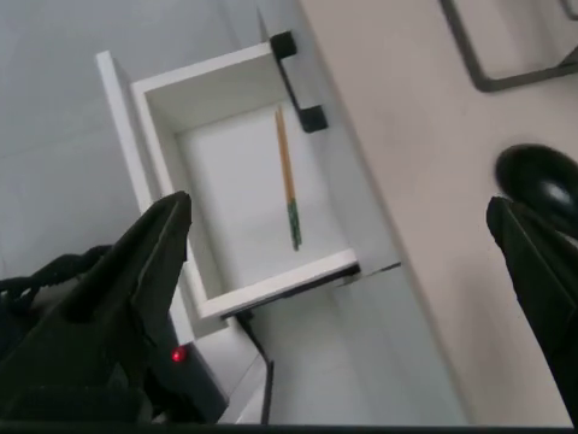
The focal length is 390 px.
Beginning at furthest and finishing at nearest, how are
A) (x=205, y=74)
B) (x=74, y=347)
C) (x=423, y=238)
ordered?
(x=205, y=74)
(x=423, y=238)
(x=74, y=347)

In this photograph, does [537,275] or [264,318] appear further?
[264,318]

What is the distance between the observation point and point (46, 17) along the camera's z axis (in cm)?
115.6

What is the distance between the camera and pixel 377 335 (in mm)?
503

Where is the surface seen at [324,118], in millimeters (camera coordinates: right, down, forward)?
(32, -88, 351)

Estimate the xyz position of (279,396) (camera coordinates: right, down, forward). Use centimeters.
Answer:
(-2.0, 42.1, 93.6)

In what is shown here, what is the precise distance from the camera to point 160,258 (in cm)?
9.9

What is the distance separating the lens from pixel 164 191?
1.676 ft

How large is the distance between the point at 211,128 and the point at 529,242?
616mm

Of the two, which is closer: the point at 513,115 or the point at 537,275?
the point at 537,275

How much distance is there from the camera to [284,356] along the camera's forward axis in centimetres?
94.8

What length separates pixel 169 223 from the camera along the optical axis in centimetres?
10.6

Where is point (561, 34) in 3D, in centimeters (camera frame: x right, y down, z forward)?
(17.3, -11.6, 23.8)

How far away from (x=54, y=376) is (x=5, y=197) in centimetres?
122.8

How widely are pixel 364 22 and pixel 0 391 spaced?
24.2cm

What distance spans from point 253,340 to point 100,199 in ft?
1.934

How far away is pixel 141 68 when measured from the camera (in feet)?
3.630

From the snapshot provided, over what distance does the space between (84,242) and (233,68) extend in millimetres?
712

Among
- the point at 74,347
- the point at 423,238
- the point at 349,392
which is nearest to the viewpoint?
the point at 74,347

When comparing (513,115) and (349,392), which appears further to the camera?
(349,392)

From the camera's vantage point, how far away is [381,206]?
21.6 centimetres

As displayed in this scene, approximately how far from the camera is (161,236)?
101mm

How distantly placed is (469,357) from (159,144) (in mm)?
450
